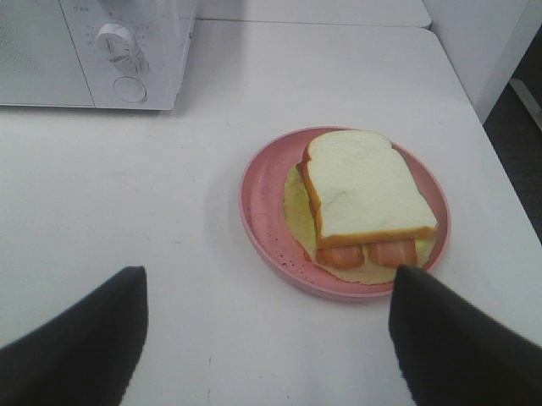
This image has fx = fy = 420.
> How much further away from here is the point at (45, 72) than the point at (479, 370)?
Roughly 39.5 centimeters.
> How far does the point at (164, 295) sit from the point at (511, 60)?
Just about 49.2 centimeters.
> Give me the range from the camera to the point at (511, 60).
Roughly 53.1 centimeters from the viewpoint.
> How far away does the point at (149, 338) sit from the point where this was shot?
The depth is 35.3 centimeters.
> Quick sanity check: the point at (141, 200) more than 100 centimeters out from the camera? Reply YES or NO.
NO.
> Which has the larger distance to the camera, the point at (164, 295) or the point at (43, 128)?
the point at (43, 128)
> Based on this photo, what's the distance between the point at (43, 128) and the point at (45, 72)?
Somewhere around 7.1 centimeters.
